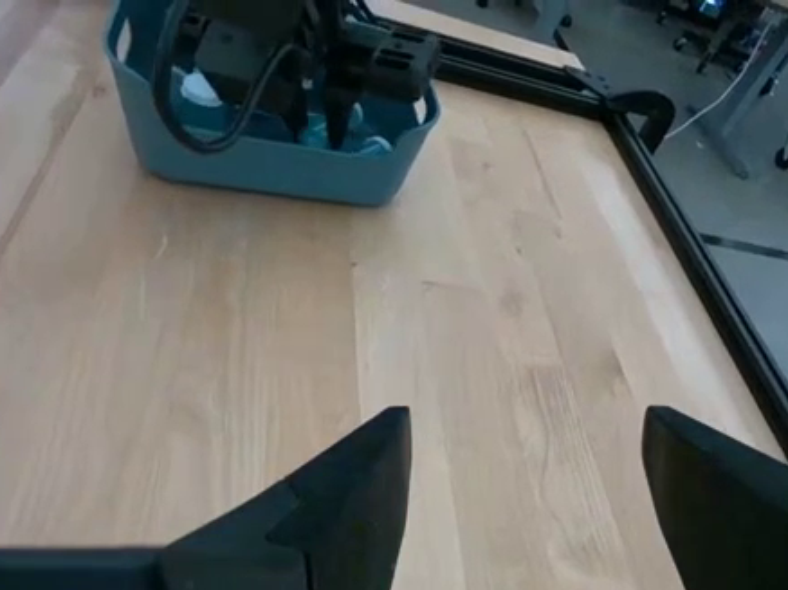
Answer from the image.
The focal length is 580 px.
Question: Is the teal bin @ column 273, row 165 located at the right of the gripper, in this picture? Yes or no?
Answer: No

